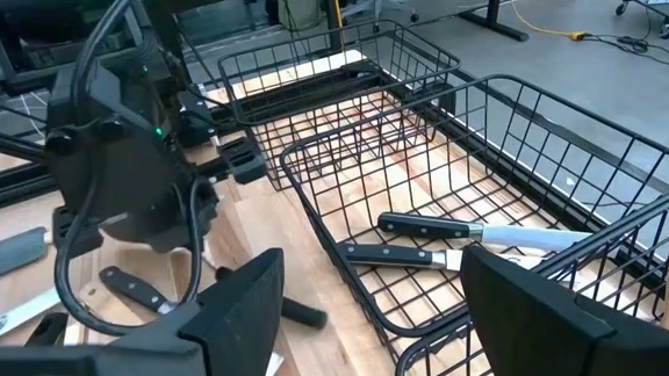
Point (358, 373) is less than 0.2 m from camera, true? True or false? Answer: false
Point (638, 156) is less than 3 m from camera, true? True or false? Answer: true
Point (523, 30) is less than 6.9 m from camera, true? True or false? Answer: true
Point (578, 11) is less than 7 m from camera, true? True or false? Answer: true
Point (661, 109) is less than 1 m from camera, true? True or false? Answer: false
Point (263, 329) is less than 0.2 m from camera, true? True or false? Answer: true
